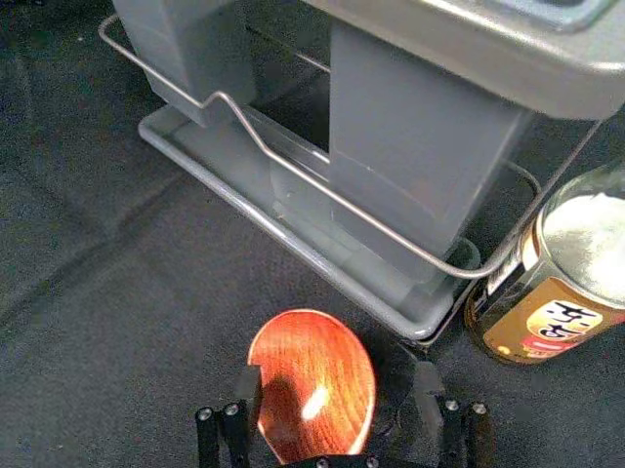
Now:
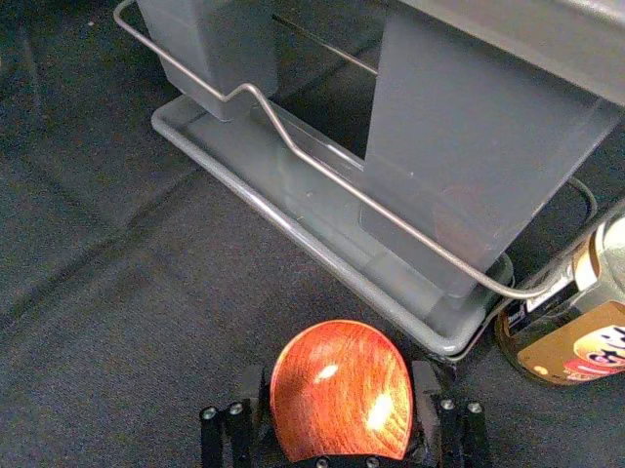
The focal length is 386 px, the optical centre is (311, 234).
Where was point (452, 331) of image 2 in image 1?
[422, 317]
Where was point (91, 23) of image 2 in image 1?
[80, 39]
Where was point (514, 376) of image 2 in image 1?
[482, 358]
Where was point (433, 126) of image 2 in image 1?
[382, 124]
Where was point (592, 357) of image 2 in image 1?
[543, 332]
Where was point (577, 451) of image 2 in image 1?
[541, 425]
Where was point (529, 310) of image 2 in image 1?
[490, 293]
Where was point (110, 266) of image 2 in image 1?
[102, 267]
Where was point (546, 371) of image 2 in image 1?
[508, 351]
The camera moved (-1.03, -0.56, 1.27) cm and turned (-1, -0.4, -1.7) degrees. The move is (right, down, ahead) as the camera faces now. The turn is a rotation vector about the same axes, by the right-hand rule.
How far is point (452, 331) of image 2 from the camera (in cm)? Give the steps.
In image 1: (422, 317)
Lens distortion: small
With the camera's turn undone = (422, 317) rotated by (1, 0.4, 1.7) degrees = (422, 313)
Disparity in x = 422 - 452 = -30 px
Pixels from centre = 422 - 311 = 111 px
Depth = (focal length * move right - pixels from centre * move ahead) / disparity = (386 * (-1.03) - 111 * 1.27) / (-30) = (-397.58 - 140.97) / (-30) = -538.55 / (-30) = 18.0 cm
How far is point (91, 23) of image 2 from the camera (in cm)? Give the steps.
In image 1: (80, 39)
Lens distortion: small
With the camera's turn undone = (80, 39) rotated by (1, 0.4, 1.7) degrees = (88, 25)
Disparity in x = 88 - 91 = -3 px, too small to triangulate
Depth by eye ≈ 29.7 cm
